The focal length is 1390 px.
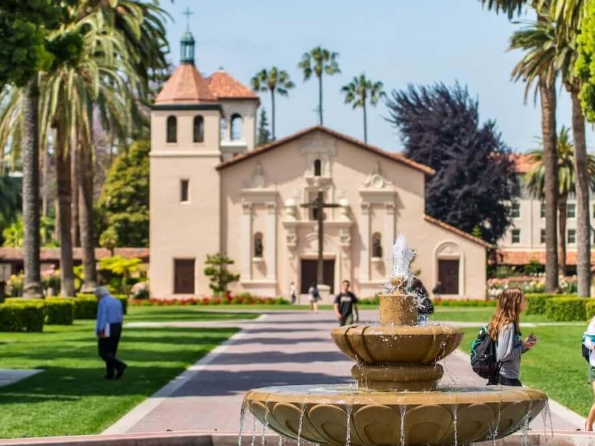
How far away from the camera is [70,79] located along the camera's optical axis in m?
45.8

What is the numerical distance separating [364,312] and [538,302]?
1009cm

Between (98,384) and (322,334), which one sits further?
(322,334)

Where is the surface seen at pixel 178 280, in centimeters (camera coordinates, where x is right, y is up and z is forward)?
(-662, -323, 7756)

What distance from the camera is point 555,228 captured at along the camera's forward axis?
184 feet

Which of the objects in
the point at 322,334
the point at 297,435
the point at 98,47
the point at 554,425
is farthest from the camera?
the point at 98,47

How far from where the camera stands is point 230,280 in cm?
7632

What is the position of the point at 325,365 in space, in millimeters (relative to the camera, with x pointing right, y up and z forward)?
(520, -2677, 25958)

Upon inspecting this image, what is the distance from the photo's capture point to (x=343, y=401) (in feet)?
29.2

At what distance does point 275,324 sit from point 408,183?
31.1 meters

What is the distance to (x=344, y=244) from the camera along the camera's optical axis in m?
78.0

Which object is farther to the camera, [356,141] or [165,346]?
[356,141]

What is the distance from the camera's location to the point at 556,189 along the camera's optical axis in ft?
177

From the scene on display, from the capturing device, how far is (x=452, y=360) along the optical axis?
2724 centimetres

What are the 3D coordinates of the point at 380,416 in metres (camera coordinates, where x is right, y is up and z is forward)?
(0.53, -1.23, 8.84)

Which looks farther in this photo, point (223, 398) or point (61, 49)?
point (61, 49)

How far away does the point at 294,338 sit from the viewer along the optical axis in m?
37.7

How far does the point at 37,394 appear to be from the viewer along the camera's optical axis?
66.7 ft

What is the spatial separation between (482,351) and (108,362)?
11515mm

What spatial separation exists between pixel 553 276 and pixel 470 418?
47491 mm

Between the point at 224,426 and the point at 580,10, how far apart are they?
81.1ft

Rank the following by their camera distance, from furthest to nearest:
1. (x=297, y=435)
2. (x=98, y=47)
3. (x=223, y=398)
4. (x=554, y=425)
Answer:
(x=98, y=47) → (x=223, y=398) → (x=554, y=425) → (x=297, y=435)

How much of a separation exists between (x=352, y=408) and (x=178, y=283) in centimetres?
6913
